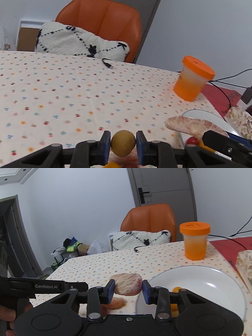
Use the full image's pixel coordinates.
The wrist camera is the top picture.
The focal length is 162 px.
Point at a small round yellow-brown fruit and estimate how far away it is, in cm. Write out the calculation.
Pixel: (123, 142)
Endpoints: (115, 154), (130, 131)
Size in pixels = √((130 - 115)² + (154 - 131)²) = 27 px
Real size ≈ 2.5 cm
Distance = focal length · real size / size in pixels = 162 · 2.5 / 27 = 15.0 cm
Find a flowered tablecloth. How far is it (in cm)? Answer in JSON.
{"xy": [39, 92], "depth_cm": 27.5}
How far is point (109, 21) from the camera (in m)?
0.833
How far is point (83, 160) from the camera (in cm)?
7.9
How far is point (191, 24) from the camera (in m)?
1.167
